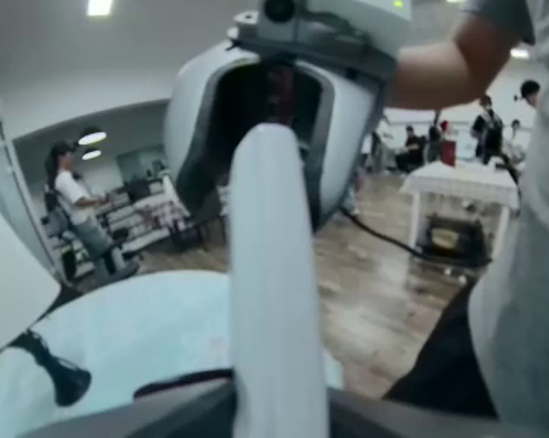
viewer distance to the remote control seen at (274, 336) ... 5.9 cm
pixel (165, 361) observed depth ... 35.7 cm
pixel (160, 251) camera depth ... 310.2 cm
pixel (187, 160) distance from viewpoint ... 9.6 cm
